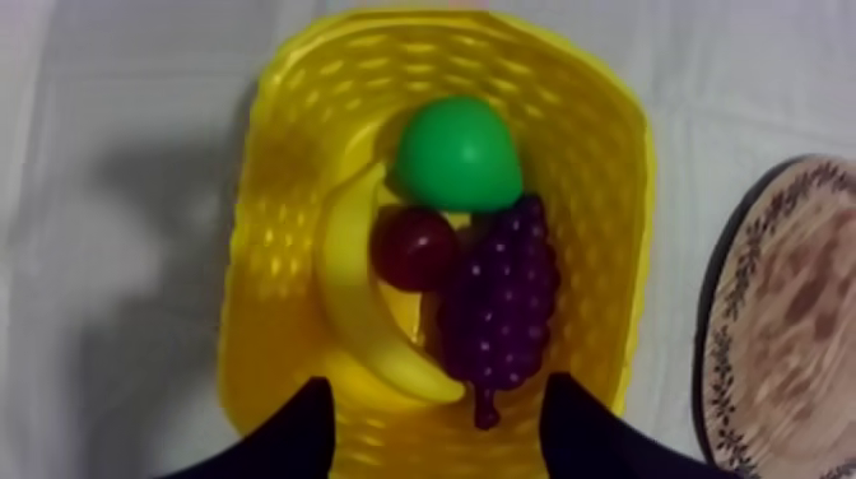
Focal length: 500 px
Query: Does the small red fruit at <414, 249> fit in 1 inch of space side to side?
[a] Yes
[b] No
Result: b
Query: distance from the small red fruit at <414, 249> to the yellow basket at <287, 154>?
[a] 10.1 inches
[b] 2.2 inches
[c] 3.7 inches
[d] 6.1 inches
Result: c
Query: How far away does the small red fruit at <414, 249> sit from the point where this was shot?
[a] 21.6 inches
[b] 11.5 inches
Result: b
